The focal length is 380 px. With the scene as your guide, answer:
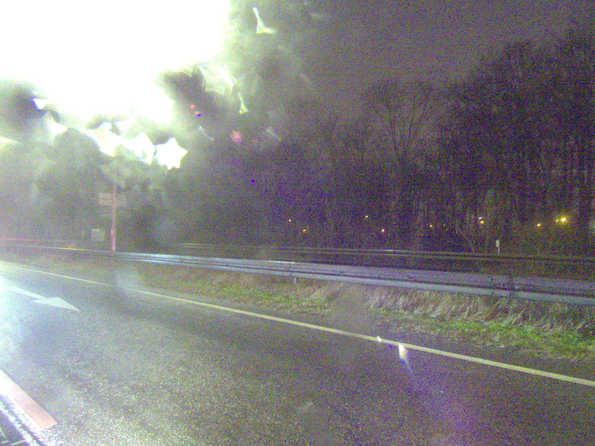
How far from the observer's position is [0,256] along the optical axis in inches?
843

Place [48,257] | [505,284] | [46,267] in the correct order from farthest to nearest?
1. [48,257]
2. [46,267]
3. [505,284]

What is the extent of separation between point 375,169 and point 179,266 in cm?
3475

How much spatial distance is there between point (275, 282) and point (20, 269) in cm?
1189

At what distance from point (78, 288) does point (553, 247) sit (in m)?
17.8

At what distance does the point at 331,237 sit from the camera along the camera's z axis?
2592 cm

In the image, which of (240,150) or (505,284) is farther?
(240,150)

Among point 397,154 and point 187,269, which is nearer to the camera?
point 187,269

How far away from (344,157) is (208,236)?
48.4 ft

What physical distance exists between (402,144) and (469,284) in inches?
1499

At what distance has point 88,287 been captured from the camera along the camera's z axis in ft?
31.4

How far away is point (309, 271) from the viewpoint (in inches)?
294

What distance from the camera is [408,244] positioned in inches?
848

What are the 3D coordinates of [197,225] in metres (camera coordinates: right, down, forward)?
(-10.19, 0.19, 38.10)

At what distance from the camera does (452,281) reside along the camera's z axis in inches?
227

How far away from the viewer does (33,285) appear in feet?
33.3

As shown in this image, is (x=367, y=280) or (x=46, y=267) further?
(x=46, y=267)

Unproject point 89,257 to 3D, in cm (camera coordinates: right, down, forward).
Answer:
(-788, 129, 1412)

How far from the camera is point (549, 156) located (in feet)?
80.8

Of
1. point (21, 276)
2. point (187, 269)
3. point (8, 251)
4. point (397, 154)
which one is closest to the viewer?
point (187, 269)

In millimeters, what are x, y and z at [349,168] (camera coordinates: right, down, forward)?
(3509, -3606, 25752)

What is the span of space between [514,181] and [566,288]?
2536cm

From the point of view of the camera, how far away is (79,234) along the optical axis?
51229 millimetres
